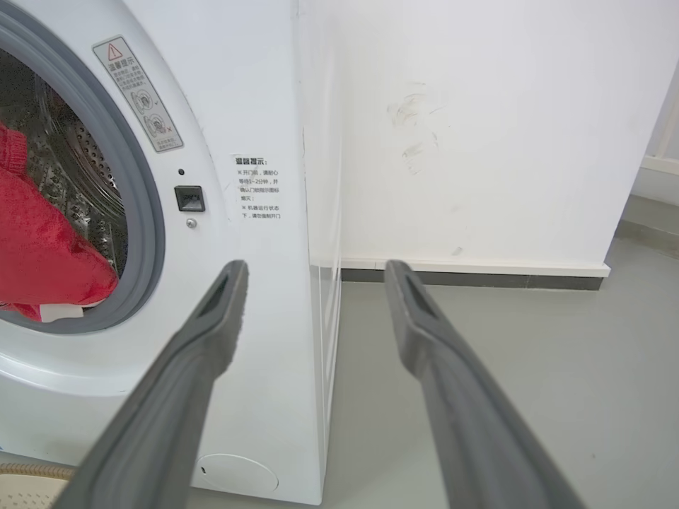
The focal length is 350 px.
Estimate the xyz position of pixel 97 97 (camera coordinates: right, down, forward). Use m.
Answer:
(-0.185, -0.121, 0.248)

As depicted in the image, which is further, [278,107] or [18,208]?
[18,208]

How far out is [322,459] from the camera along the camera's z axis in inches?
18.84

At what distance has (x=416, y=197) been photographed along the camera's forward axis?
897 mm

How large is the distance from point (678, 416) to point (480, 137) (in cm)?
65.5

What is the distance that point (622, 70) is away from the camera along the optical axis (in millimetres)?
712

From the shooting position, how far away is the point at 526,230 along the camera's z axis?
35.83 inches

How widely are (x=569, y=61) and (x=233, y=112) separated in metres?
0.778

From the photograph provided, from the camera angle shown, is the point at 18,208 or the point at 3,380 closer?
the point at 18,208

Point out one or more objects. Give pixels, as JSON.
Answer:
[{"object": "grey rubber ring", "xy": [143, 232]}]

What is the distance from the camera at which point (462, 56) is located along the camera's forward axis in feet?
2.391

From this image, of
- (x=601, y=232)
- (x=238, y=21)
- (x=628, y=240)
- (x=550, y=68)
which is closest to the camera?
(x=238, y=21)

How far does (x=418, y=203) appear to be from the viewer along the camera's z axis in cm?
90.4

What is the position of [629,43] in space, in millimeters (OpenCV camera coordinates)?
(564, -410, 687)

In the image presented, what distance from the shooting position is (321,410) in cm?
43.2

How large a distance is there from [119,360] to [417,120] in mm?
738

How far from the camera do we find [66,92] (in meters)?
0.241

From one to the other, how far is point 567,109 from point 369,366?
0.692 metres
